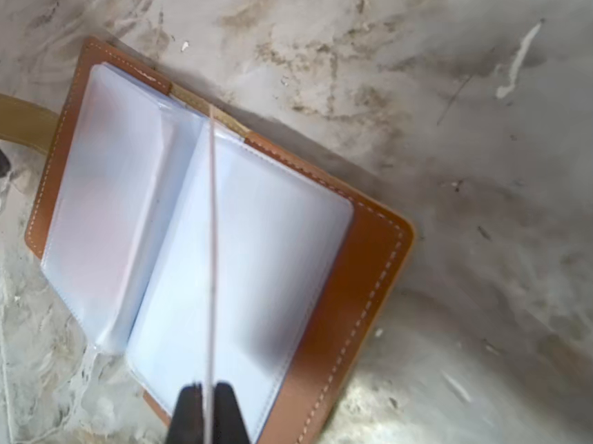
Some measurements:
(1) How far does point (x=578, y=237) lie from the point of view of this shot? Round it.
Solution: 12 centimeters.
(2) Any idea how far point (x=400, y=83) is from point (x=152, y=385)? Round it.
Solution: 13 centimeters.
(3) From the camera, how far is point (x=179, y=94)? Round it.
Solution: 17 centimeters.
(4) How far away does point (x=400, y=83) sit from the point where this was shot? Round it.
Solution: 14 centimeters.
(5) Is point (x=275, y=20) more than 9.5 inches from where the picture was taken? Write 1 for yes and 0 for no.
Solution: 0
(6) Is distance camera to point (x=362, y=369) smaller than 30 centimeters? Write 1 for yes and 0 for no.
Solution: 1
